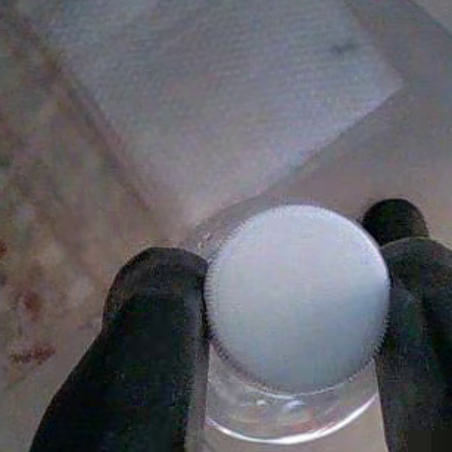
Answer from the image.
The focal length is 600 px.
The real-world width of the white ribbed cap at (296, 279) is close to 26 mm.
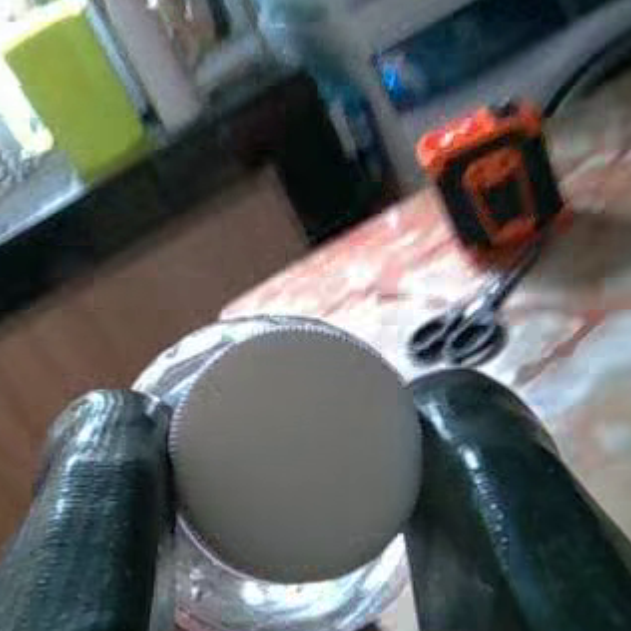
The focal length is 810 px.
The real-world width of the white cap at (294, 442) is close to 27 mm.
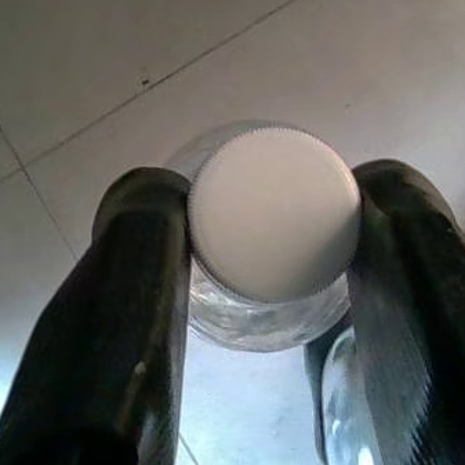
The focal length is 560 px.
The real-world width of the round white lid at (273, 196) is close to 26 mm.
